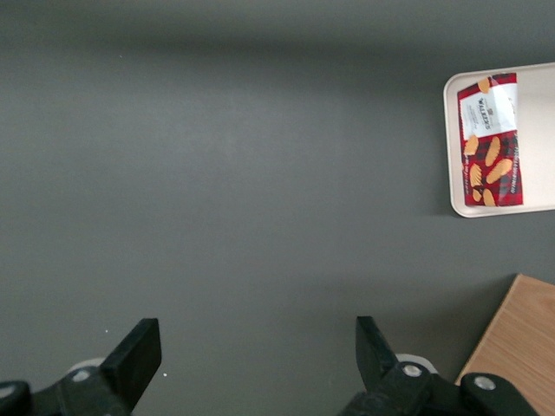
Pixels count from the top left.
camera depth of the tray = 627 mm.
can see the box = Yes.
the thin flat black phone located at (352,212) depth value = No thin flat black phone visible.
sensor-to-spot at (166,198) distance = 661 mm.
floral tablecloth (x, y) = Can't see any floral tablecloth.
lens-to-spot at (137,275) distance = 677 mm.
